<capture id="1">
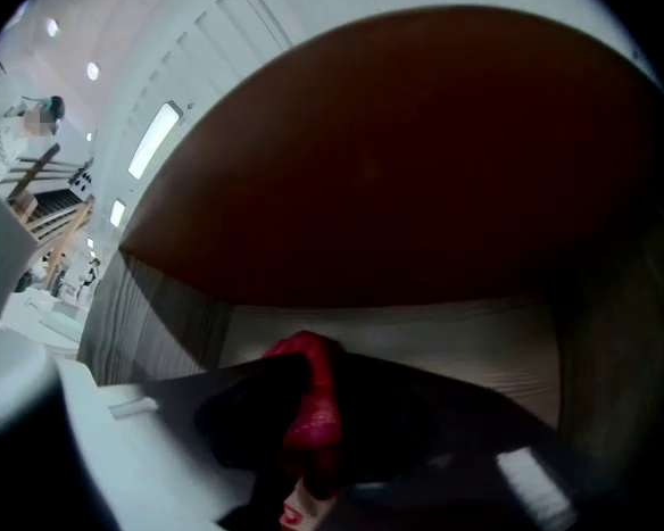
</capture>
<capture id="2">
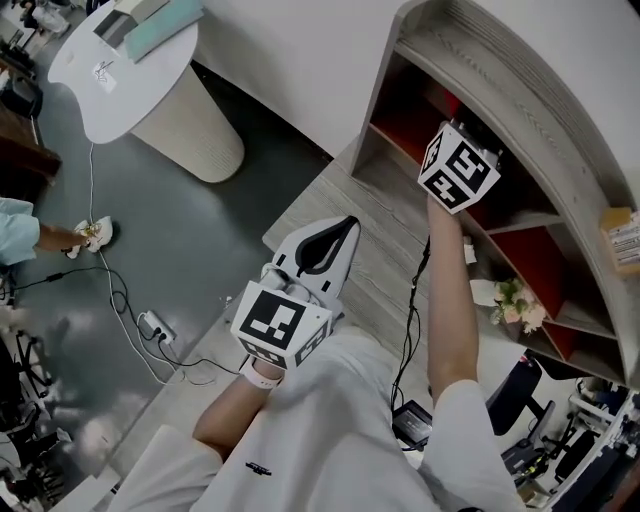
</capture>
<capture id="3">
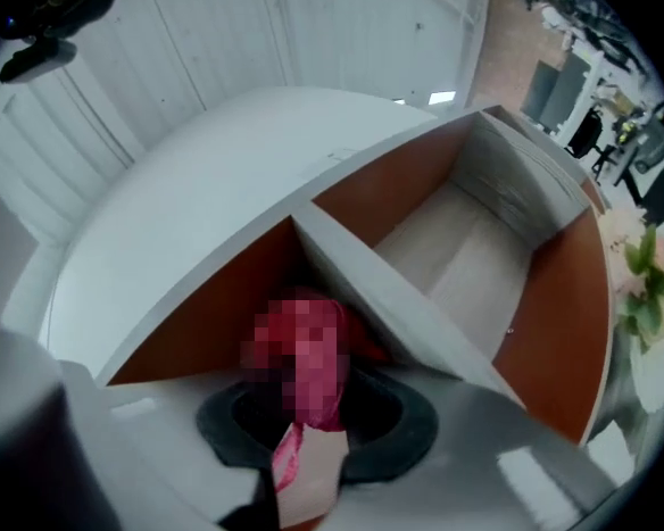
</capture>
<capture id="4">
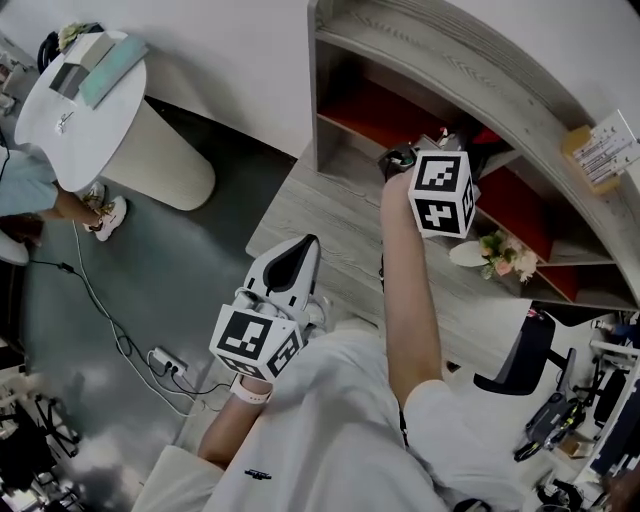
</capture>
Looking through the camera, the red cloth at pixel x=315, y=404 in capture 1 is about 8.7 cm away.
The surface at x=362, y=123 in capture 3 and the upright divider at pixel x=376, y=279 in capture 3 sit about 51.0 cm from each other.
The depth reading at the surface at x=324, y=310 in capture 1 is 13.3 cm.
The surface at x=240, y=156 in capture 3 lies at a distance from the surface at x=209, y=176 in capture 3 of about 9.4 cm.
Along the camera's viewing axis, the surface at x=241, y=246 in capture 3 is 7.1 cm out.
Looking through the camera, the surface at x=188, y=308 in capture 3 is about 6.4 cm away.
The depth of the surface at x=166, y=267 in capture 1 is 10.2 cm.
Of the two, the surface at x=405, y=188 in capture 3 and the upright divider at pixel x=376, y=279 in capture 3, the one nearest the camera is the upright divider at pixel x=376, y=279 in capture 3.
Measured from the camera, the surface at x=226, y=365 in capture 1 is 13.9 cm away.
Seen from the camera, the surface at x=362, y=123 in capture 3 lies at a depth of 38.8 cm.
